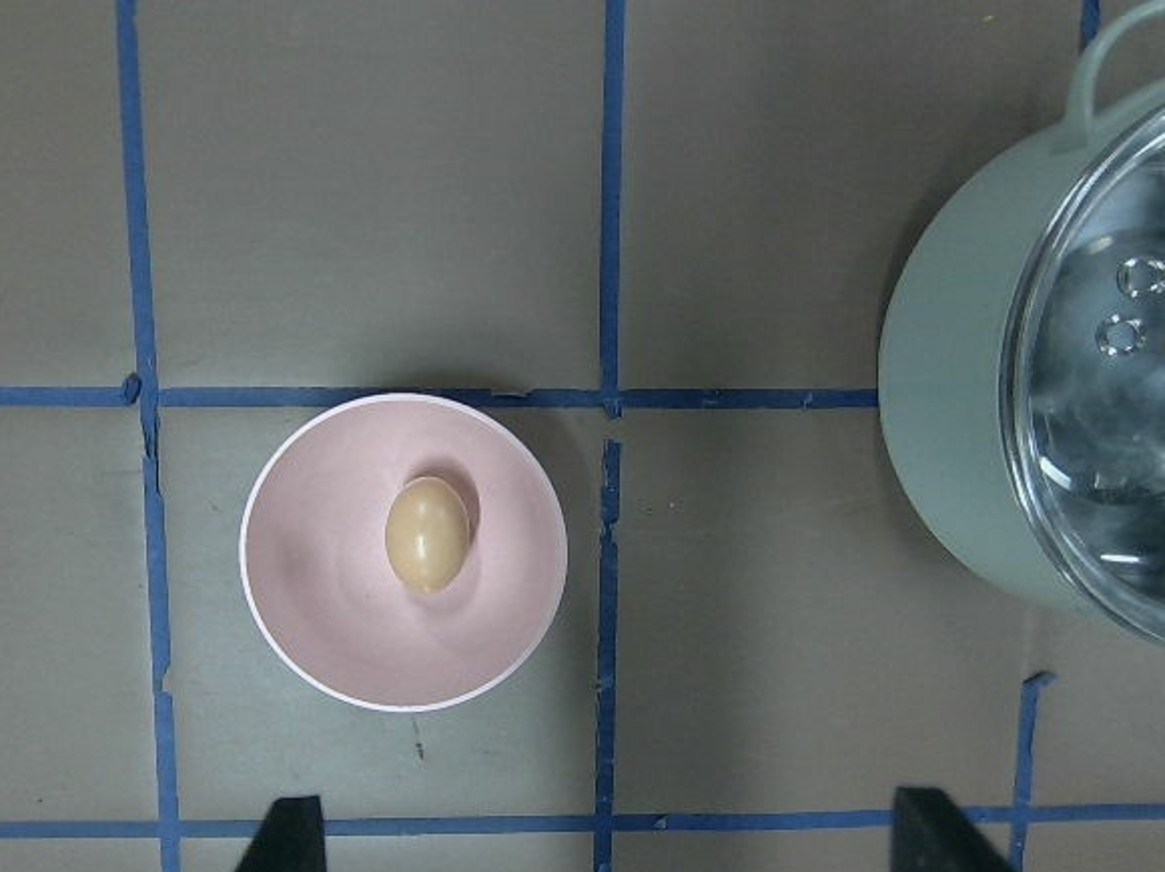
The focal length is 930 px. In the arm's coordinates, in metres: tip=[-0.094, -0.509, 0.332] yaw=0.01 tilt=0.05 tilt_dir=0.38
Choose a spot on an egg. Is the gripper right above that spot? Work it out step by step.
Egg: at (426, 536)
Where the gripper would land: (529, 543)
Gap right in the image ≈ -0.051 m
Gap up in the image ≈ 0.006 m
Image right, in the arm's axes = (cos(yaw), sin(yaw)) = (cos(0.01), sin(0.01)) = (1.000, 0.010)
Image up, in the arm's axes = (-sin(yaw), cos(yaw)) = (-0.010, 1.000)
Move = gap right * image right + gap up * image up = -0.051 * (1.000, 0.010) + 0.006 * (-0.010, 1.000) = (-0.051, 0.005) m
Goal = tip + move = (-0.094, -0.509) + (-0.051, 0.005) = (-0.145, -0.504) m
Length of the move = sqrt((-0.051)^2 + 0.005^2) = 0.051 m
Lined up (within 0.02 m)? 0.051 >= 0.02, so no
